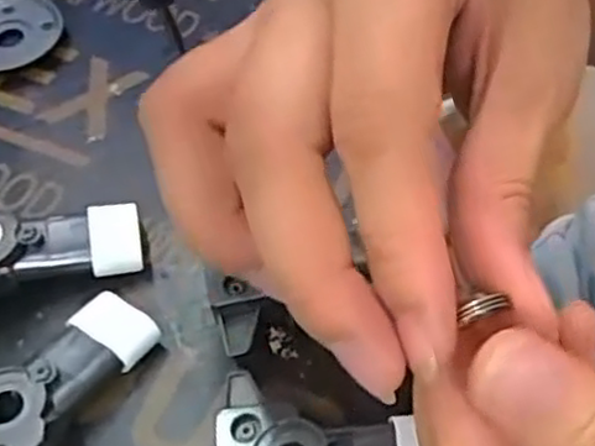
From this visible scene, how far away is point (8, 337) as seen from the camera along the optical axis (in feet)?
0.92

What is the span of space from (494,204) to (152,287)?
0.16m

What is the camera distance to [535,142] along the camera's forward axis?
16.0 cm

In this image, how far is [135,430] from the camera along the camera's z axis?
0.844 feet

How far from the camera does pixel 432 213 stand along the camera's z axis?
14.0cm

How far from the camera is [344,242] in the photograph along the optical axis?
14.6 centimetres

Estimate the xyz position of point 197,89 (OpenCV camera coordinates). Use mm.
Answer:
(-19, -27, 163)

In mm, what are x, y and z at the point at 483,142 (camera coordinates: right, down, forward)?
(39, -17, 161)

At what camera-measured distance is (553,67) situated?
164 mm

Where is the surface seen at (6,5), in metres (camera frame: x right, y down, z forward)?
(-0.118, -0.092, 0.359)

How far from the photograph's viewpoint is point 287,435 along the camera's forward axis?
0.23 meters

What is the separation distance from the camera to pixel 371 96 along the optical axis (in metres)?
0.14

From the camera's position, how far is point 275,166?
0.486 feet
